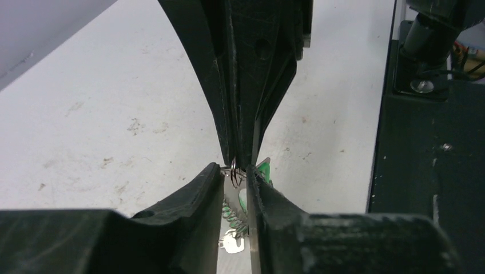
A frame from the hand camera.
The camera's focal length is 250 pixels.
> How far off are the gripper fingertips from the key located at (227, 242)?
Approx. 152 millimetres.
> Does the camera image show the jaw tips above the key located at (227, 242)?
Yes.
